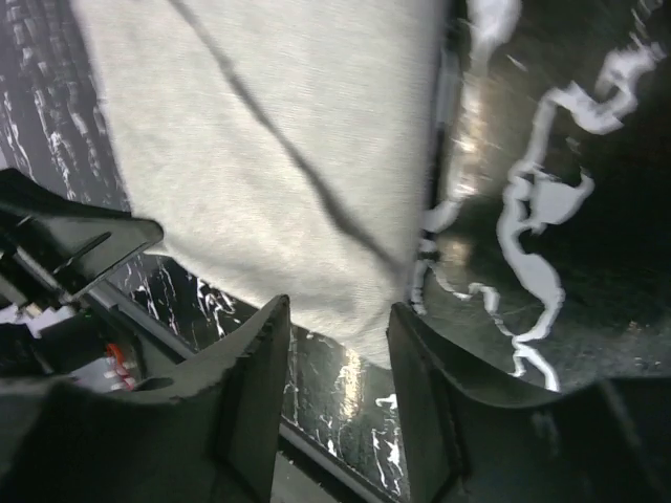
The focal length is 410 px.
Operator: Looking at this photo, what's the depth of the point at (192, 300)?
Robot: 332 mm
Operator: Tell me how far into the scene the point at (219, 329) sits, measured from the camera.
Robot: 112 mm
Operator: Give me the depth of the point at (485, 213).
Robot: 147 mm
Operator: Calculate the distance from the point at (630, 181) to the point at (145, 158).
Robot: 266 mm
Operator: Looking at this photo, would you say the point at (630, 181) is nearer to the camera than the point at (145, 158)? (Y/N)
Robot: Y
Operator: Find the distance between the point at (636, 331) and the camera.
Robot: 127 mm
